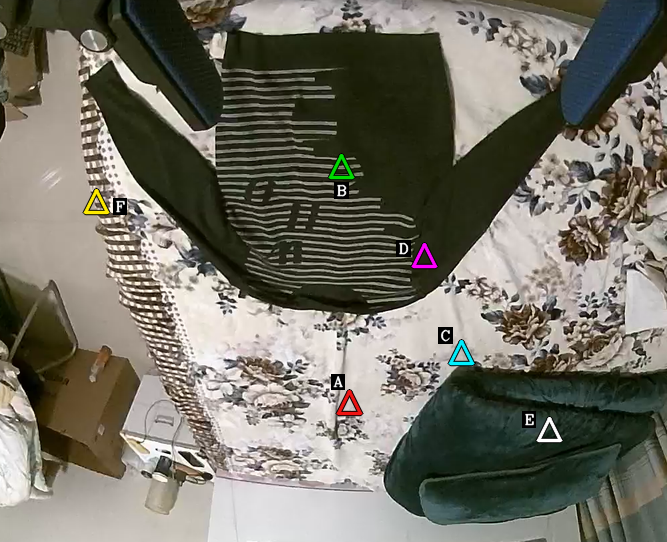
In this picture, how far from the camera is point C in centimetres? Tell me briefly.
Depth: 100 centimeters.

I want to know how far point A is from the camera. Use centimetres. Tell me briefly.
Depth: 117 centimeters.

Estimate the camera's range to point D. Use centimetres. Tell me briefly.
Close to 81 centimeters.

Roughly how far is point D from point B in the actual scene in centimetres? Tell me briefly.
Just about 25 centimeters.

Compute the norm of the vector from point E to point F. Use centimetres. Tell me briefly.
Looks like 129 centimeters.

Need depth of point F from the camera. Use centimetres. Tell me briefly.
Somewhere near 82 centimeters.

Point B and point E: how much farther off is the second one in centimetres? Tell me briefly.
Roughly 25 centimeters.

